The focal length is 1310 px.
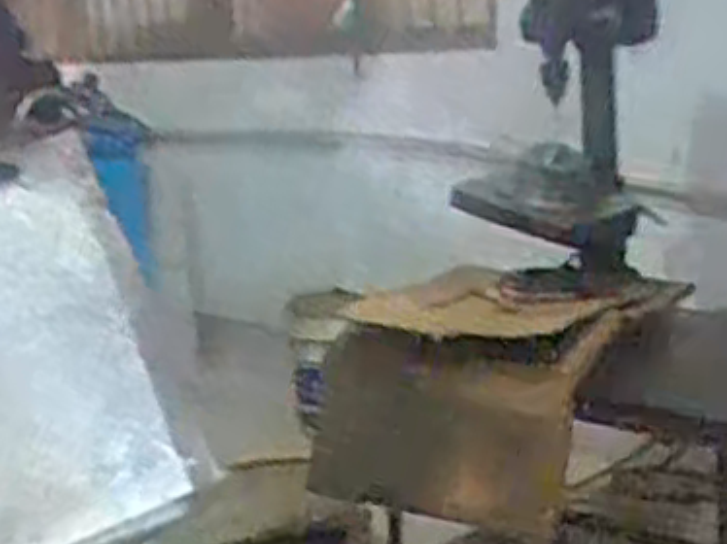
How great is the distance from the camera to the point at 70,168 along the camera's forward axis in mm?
1039

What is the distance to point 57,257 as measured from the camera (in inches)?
39.00

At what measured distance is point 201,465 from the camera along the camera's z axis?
1028 mm

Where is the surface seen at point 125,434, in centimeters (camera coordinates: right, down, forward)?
(-18.2, 12.4, 99.1)

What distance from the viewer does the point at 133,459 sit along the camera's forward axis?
0.99 meters

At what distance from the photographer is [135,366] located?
1009 millimetres

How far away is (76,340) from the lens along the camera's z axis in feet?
3.22

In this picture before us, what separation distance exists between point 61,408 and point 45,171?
0.616ft

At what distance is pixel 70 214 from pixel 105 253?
0.05 meters

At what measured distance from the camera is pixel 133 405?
3.280 feet

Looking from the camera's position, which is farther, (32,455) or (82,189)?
(82,189)

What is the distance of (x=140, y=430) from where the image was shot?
99.9cm

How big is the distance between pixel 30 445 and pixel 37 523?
0.187ft

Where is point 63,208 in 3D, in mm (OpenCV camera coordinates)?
(-230, -48, 1001)

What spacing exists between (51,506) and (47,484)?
16 millimetres

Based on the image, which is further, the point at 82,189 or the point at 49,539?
the point at 82,189

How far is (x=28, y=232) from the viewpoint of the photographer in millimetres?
976

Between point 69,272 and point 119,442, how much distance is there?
0.14 metres

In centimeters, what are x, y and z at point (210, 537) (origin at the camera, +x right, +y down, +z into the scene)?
(-12.0, 20.9, 102.0)

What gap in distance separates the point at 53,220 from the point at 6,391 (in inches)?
5.49
